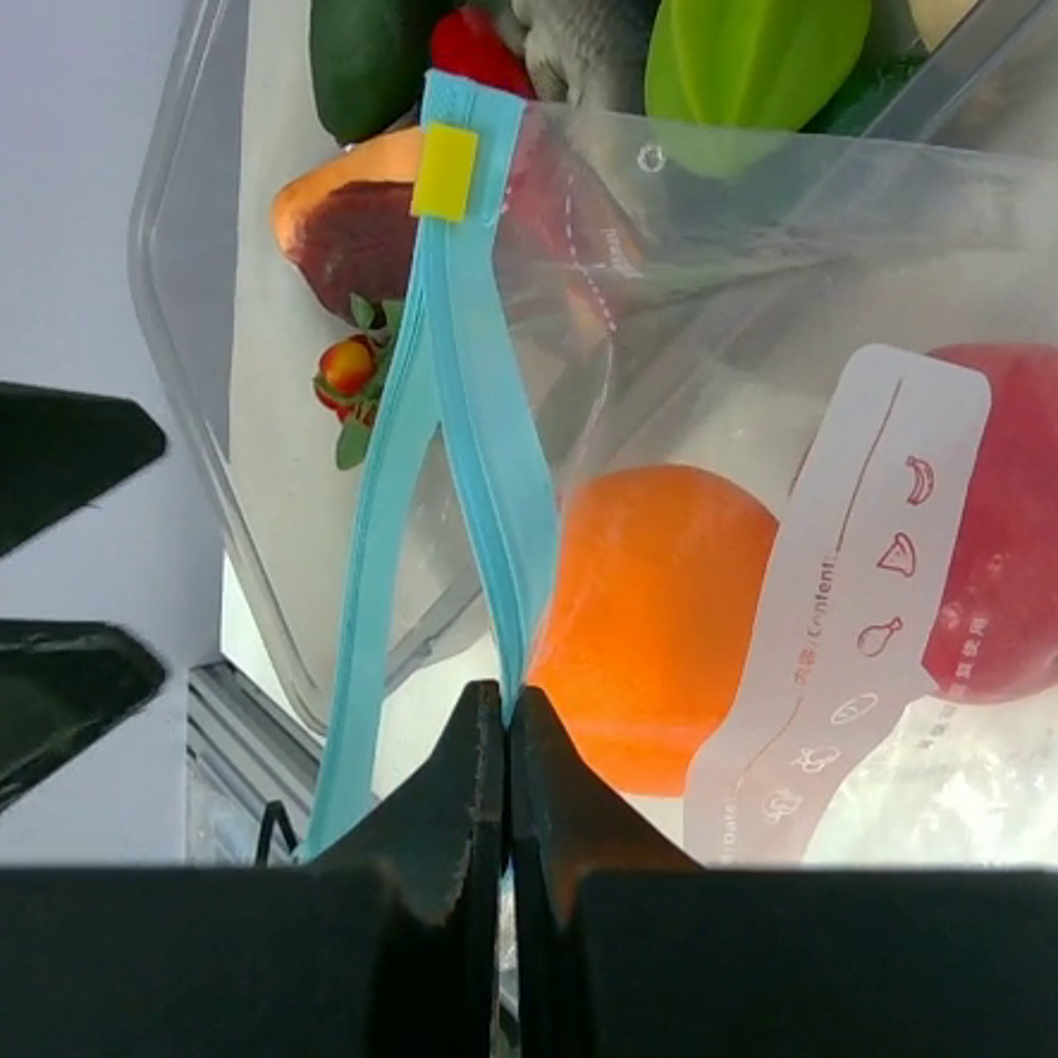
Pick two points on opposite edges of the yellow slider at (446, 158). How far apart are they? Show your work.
Physical size ≈ 1.4 cm
Endpoints: (438, 218), (452, 124)
Apparent size = sqrt((452 - 438)^2 + (218 - 124)^2) = 95 px
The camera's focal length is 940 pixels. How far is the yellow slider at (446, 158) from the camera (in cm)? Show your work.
Depth = focal length * physical size / apparent size = 940 * 1.4 / 95 = 13.9 cm
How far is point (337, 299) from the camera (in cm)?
46.4
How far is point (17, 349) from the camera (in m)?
0.574
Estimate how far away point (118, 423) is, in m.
0.193
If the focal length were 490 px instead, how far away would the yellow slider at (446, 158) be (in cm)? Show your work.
Depth = focal length * physical size / apparent size = 490 * 1.4 / 95 = 7.2 cm
